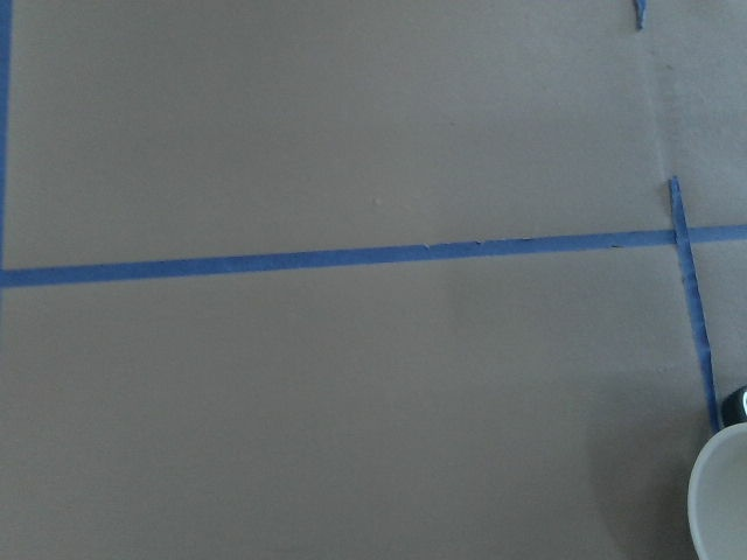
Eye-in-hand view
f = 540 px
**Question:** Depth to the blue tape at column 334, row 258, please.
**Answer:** 313mm.

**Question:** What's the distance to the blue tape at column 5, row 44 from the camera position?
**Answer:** 306mm.

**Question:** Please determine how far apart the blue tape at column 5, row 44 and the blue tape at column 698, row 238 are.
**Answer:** 433mm.

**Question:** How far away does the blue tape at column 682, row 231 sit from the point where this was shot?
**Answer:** 347mm.

